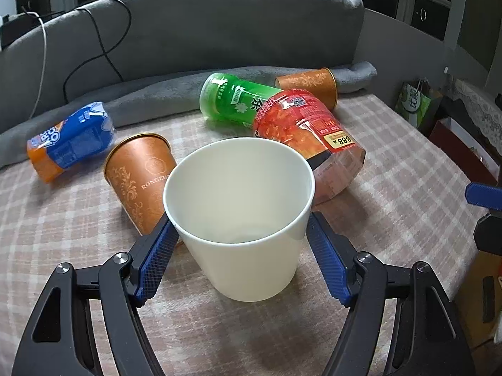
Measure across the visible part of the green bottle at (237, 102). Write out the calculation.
Actual size ≈ 5.5 cm
Edges: (232, 121), (244, 80)
Size in pixels = √((244 − 232)² + (121 − 80)²) = 43 px
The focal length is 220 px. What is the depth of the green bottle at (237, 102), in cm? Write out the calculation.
Depth = focal length × actual size / size in pixels = 220 × 5.5 / 43 = 28.1 cm
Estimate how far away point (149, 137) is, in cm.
18.2
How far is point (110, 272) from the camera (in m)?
0.061
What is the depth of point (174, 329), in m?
0.119
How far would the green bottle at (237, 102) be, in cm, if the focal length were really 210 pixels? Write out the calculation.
Depth = focal length × actual size / size in pixels = 210 × 5.5 / 43 = 26.9 cm
